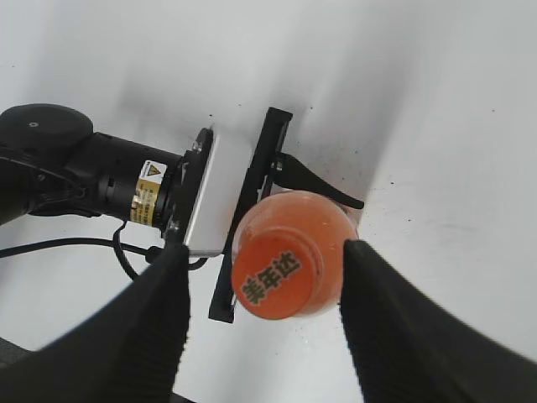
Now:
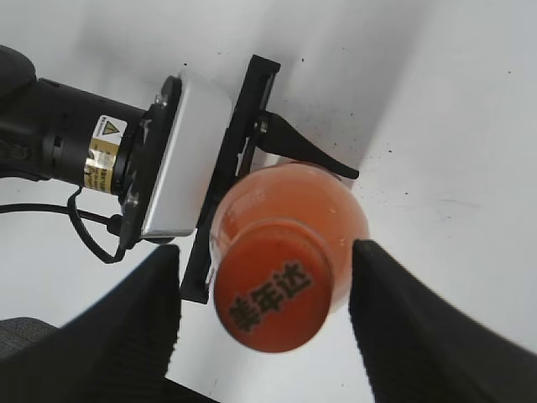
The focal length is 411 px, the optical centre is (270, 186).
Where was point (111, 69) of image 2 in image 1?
[148, 121]
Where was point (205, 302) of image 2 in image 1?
[231, 322]
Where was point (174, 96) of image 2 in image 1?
[207, 144]
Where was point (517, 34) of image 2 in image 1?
[498, 79]
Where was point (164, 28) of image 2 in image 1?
[193, 86]
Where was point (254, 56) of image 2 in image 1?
[270, 108]
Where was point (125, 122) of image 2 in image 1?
[165, 166]
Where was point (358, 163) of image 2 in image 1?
[364, 194]
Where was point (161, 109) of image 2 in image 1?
[197, 154]
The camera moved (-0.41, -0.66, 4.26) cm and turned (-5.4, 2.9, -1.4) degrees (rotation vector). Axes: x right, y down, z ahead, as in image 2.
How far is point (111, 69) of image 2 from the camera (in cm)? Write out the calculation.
In image 1: (148, 121)
Lens distortion: small
With the camera's turn undone = (148, 121) rotated by (5.4, -2.9, 1.4) degrees = (124, 76)
Parallax in x = 124 - 111 = 13 px
Pixels from centre = 124 - 270 = -146 px
Depth = (focal length · move right - pixels from centre · move ahead) / parallax = (411 · (-0.41) - (-146) · 4.26) / 13 = (-168.51 - (-621.96)) / 13 = 453.45 / 13 = 34.9 cm
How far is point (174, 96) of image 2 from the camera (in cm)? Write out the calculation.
In image 1: (207, 144)
Lens distortion: small
With the camera's turn undone = (207, 144) rotated by (5.4, -2.9, 1.4) degrees = (186, 102)
Parallax in x = 186 - 174 = 12 px
Pixels from centre = 186 - 270 = -84 px
Depth = (focal length · move right - pixels from centre · move ahead) / parallax = (411 · (-0.41) - (-84) · 4.26) / 12 = (-168.51 - (-357.84)) / 12 = 189.33 / 12 = 15.8 cm
